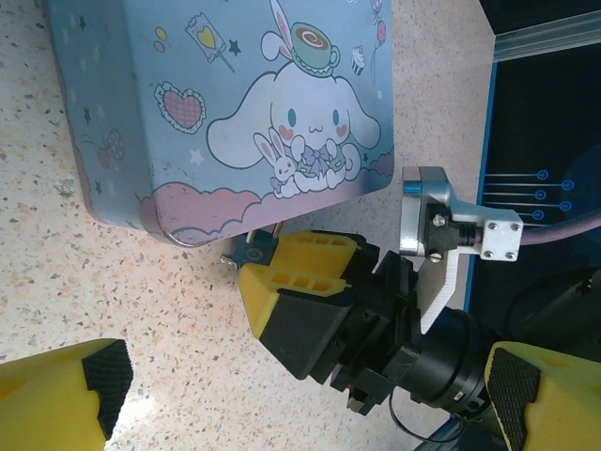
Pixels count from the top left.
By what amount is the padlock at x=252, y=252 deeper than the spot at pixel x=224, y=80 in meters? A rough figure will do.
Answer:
0.09
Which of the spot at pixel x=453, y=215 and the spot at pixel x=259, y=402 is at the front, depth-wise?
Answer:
spot at pixel x=453, y=215
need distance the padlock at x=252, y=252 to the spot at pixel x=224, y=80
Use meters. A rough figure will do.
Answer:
0.12
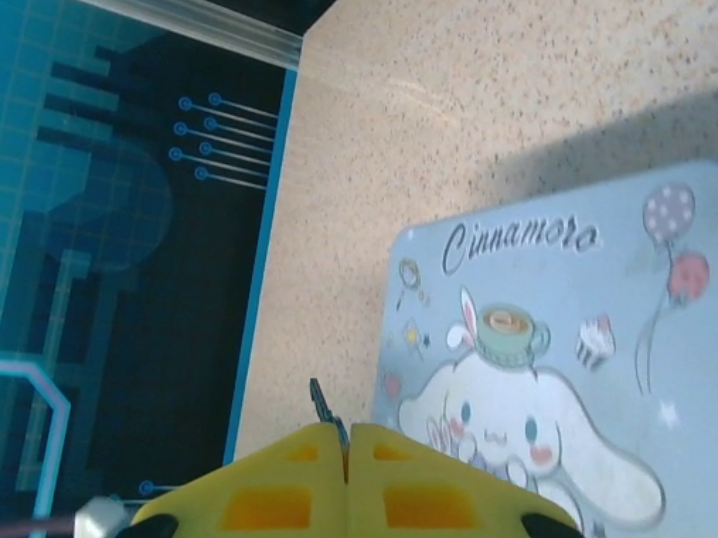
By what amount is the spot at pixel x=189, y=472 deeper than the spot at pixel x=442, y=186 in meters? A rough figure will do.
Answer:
0.36
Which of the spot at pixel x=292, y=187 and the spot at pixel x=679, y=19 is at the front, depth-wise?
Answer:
spot at pixel x=679, y=19
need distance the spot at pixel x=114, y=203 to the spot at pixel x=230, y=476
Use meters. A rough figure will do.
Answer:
0.71
